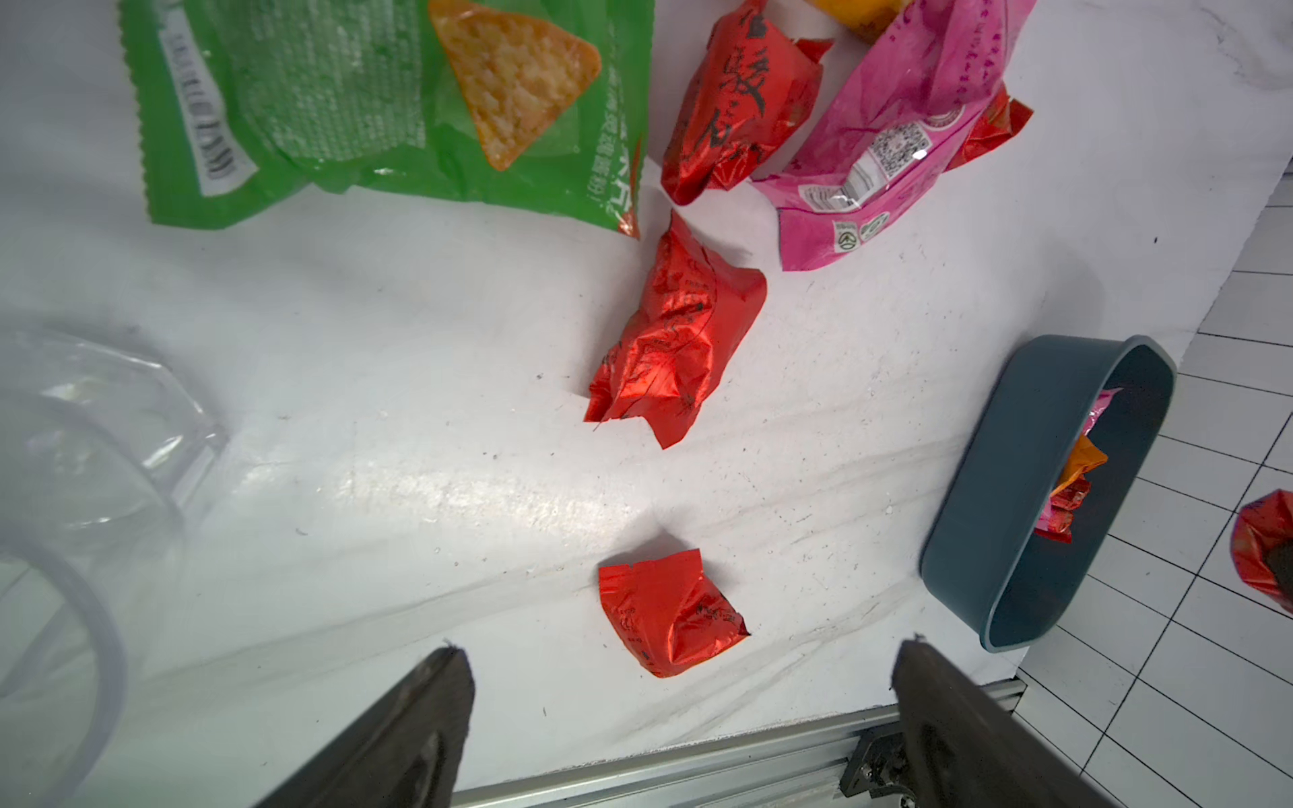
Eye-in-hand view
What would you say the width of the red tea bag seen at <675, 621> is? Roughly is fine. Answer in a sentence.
I'd say 6 cm.
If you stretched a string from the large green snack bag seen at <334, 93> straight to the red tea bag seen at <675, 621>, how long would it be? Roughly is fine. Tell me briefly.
About 22 cm apart.
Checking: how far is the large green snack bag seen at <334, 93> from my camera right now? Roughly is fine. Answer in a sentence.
It's roughly 11 cm from the lens.
